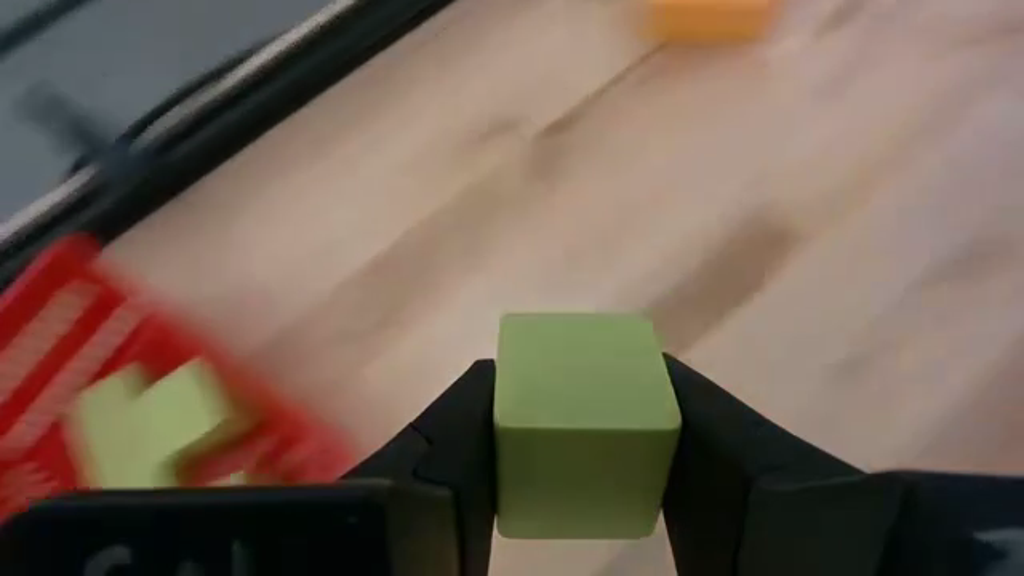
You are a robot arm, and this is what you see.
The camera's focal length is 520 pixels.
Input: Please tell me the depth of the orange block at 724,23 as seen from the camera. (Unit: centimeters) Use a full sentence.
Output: In this image, the depth of the orange block at 724,23 is roughly 26.6 centimeters.
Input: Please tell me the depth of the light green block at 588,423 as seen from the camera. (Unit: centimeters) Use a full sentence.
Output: In this image, the depth of the light green block at 588,423 is roughly 7.9 centimeters.
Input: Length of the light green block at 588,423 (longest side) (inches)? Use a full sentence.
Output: At full length, the light green block at 588,423 measures close to 1.6 inches.
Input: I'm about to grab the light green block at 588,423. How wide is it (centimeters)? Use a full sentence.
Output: The real width of the light green block at 588,423 is roughly 2.9 centimeters.
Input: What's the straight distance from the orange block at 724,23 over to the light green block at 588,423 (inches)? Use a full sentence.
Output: The distance of the orange block at 724,23 from the light green block at 588,423 is about 10.4 inches.
